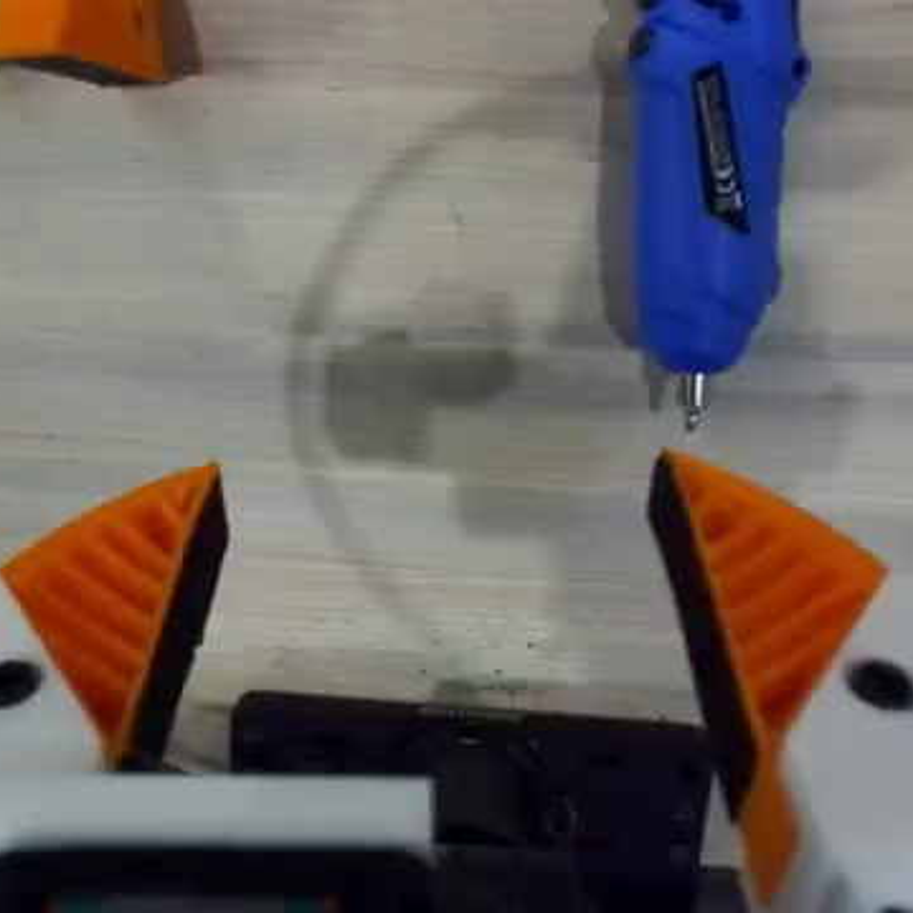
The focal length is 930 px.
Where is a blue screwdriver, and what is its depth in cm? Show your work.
Pixel: (718, 54)
Edges: (635, 216), (777, 216)
Size in the image = 777 - 635 = 142 px
Physical size: about 4.4 cm
Depth = focal length * physical size / size in the image = 930 * 4.4 / 142 = 28.8 cm
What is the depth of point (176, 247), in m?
0.34
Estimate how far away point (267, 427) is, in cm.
36.2
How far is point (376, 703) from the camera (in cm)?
38.8
